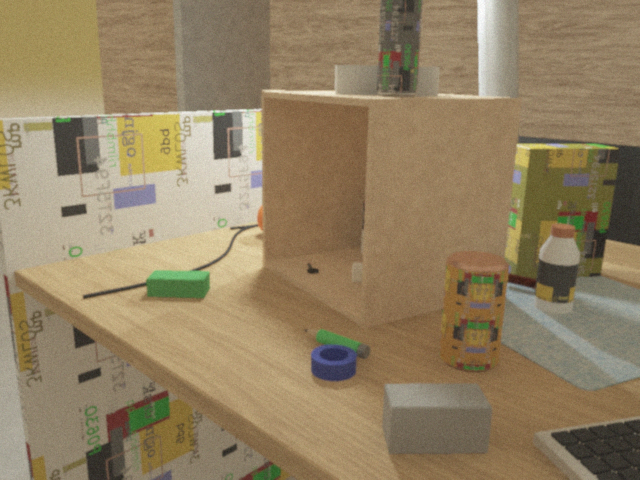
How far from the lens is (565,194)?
920 mm

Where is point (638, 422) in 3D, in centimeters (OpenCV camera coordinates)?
(28.5, 16.3, 53.1)

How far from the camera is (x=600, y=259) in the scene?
0.961 meters

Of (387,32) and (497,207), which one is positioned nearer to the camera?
(387,32)

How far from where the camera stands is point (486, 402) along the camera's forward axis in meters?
0.504

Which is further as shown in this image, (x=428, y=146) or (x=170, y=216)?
(x=170, y=216)

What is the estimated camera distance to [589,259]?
0.958 meters

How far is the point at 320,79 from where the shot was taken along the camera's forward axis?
14.853 feet

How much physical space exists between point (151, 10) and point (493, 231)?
16.697 ft

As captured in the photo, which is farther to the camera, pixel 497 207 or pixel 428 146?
pixel 497 207

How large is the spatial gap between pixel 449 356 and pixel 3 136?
0.728 metres

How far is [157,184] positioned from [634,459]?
883 millimetres

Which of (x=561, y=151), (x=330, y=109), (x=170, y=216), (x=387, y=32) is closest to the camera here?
(x=387, y=32)

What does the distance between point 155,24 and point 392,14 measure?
5001 mm

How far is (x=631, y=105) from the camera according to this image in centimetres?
354.3

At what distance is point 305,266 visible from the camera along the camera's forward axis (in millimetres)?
963

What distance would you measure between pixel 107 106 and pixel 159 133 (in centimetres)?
508.1

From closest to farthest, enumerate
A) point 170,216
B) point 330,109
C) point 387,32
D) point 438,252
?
point 387,32 → point 438,252 → point 330,109 → point 170,216

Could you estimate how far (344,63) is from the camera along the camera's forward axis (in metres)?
4.399

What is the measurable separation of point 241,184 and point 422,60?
10.484ft

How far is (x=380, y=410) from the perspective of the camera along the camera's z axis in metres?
0.573

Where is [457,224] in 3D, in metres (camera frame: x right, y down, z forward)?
(0.185, -0.021, 0.798)

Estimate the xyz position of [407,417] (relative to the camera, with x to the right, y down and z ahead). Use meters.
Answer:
(0.073, 0.149, 0.496)
